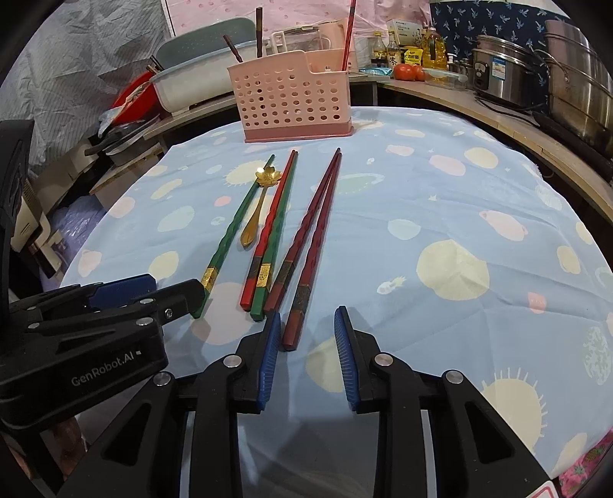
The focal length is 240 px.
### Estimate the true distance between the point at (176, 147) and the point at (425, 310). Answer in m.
0.578 m

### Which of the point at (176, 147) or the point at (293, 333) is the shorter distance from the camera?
the point at (293, 333)

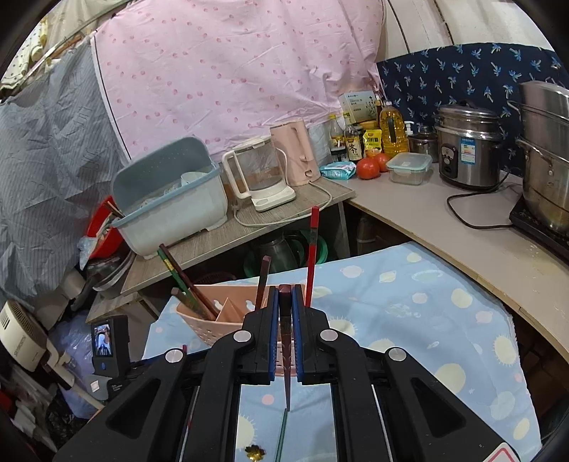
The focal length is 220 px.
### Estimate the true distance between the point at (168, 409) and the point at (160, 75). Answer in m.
0.986 m

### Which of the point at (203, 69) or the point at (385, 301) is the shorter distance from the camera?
the point at (385, 301)

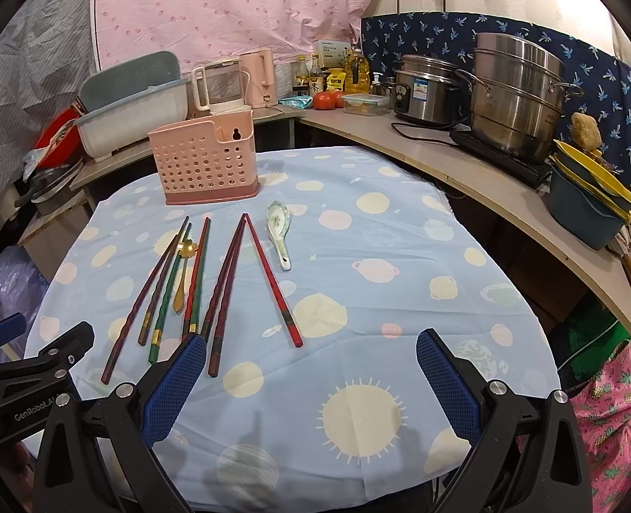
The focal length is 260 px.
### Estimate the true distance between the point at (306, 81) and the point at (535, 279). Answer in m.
1.220 m

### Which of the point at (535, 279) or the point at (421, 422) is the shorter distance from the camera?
the point at (421, 422)

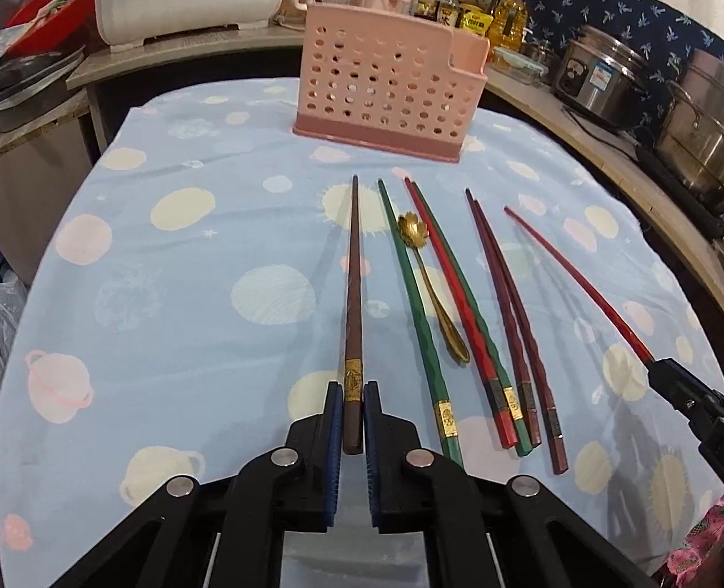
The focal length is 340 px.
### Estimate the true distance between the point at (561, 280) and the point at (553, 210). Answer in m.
0.118 m

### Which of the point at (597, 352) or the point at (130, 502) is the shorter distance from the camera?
the point at (130, 502)

